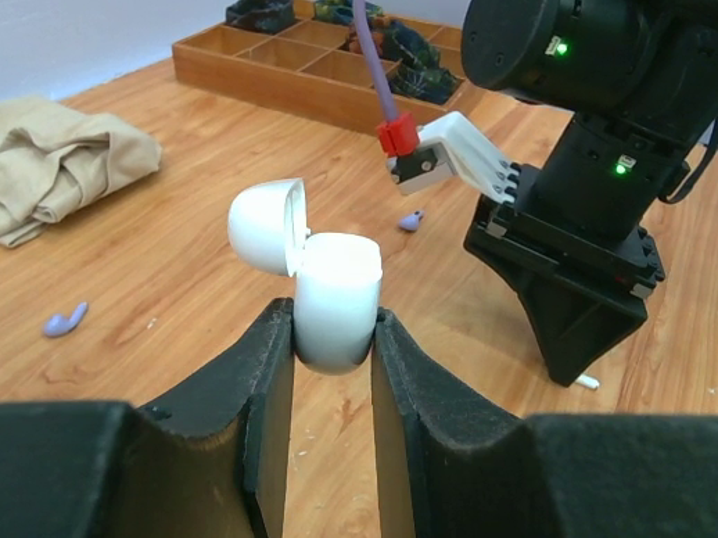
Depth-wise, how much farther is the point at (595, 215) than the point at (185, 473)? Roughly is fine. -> Roughly 23 centimeters farther from the camera.
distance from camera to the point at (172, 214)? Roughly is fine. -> That's 46 centimeters.
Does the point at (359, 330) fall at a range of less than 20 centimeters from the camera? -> yes
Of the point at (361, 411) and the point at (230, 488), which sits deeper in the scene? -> The point at (361, 411) is further away.
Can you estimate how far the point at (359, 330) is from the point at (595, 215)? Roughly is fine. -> They're about 20 centimeters apart.
